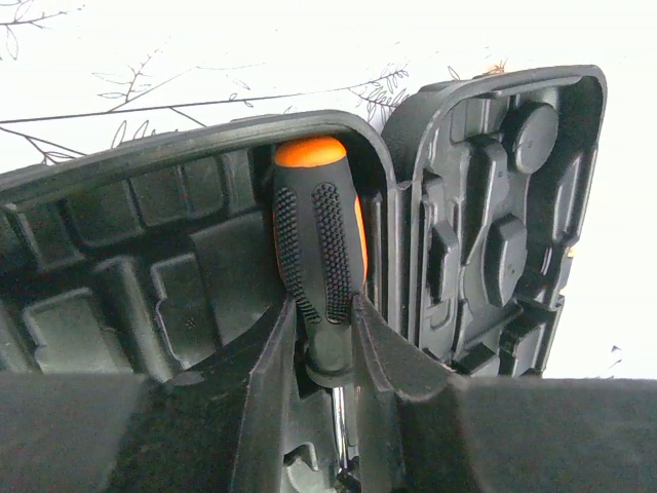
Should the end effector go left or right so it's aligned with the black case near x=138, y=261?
Left.
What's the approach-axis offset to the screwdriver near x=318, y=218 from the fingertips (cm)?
About 0.7 centimetres.
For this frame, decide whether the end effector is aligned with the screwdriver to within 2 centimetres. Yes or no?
No.
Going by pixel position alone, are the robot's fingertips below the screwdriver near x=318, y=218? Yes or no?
Yes.
